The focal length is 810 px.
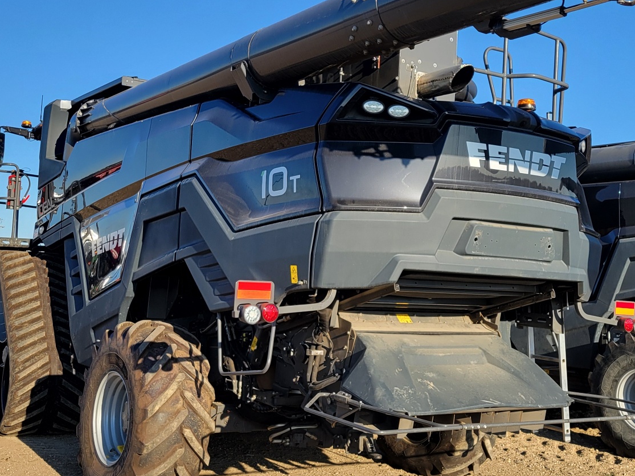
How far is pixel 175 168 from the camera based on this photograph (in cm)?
607

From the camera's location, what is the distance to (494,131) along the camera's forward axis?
16.8 feet

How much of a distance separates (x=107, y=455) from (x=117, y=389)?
1.42 feet

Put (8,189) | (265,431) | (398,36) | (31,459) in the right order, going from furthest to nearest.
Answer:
(8,189) > (31,459) > (265,431) > (398,36)

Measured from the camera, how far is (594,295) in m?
9.64

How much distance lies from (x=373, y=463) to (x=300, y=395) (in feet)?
6.98

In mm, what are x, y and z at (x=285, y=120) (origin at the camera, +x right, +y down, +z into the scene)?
(-205, -742, 5063)

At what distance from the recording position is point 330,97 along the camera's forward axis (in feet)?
15.8

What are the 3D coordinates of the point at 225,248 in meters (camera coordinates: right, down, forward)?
(-0.59, 0.06, 5.22)

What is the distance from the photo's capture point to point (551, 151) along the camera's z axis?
213 inches

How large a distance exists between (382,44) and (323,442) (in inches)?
97.1

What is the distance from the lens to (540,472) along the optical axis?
6.86 metres

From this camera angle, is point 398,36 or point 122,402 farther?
point 122,402

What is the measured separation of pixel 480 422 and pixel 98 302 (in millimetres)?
3287

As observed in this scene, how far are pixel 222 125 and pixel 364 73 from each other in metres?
1.07

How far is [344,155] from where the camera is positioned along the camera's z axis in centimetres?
472

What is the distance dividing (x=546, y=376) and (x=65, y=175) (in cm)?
527

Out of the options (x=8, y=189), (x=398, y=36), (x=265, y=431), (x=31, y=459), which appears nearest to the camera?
(x=398, y=36)

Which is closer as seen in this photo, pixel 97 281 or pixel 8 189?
pixel 97 281

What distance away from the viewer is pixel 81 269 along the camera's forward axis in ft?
24.1

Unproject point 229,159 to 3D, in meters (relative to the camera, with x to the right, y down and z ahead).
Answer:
(-0.60, -0.53, 5.48)

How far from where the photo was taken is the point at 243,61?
5.49 meters

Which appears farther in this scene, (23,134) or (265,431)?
(23,134)
